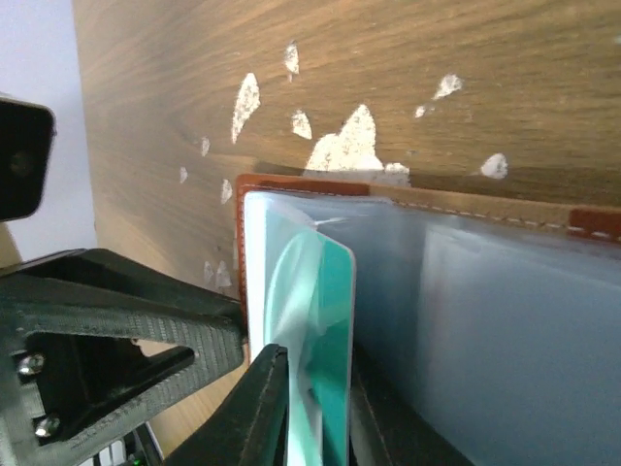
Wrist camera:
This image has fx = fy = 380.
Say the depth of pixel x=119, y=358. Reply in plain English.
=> The depth is 15.2 cm.
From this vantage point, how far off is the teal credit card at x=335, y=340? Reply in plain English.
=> Roughly 8.2 cm from the viewpoint.
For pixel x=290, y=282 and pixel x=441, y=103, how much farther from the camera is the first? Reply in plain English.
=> Around 2.9 cm, I think.
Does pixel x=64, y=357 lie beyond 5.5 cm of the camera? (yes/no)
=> Yes
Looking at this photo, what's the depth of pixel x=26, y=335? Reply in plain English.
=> Close to 11.1 cm.
